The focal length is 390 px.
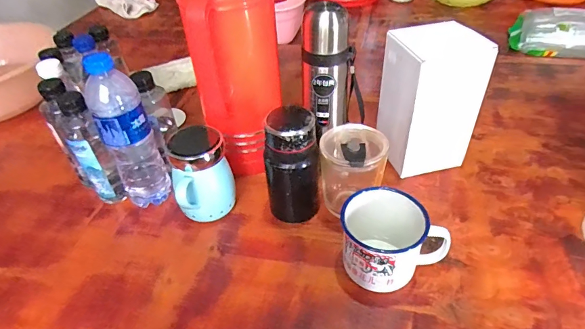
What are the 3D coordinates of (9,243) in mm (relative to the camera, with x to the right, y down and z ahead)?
(-410, 114, 560)

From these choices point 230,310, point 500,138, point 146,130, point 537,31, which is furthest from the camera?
point 537,31

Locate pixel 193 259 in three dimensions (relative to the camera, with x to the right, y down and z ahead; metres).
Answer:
(-0.132, 0.127, 0.516)

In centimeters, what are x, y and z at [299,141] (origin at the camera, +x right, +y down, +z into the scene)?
(0.9, -2.7, 46.6)

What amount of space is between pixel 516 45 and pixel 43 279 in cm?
106.7

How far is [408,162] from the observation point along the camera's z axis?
58.6cm

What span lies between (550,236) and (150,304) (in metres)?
0.520

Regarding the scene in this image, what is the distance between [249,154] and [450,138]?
0.309 metres

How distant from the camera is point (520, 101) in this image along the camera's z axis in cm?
74.7

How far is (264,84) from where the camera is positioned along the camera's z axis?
0.561m

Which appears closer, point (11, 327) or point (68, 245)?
point (11, 327)

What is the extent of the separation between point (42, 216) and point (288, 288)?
420 mm

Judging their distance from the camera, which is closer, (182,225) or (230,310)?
(230,310)

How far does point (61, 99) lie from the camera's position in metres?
0.505

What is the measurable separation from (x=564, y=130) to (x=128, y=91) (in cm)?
70.1

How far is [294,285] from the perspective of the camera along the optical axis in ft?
1.559

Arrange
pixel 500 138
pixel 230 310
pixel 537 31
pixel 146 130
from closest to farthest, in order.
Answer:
pixel 230 310
pixel 146 130
pixel 500 138
pixel 537 31

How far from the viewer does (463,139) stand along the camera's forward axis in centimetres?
58.7

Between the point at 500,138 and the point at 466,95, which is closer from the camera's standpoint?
the point at 466,95

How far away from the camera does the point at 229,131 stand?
1.924 feet

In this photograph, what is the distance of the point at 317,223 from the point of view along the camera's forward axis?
550 mm

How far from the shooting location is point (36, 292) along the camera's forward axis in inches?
19.72

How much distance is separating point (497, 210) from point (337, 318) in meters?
0.285
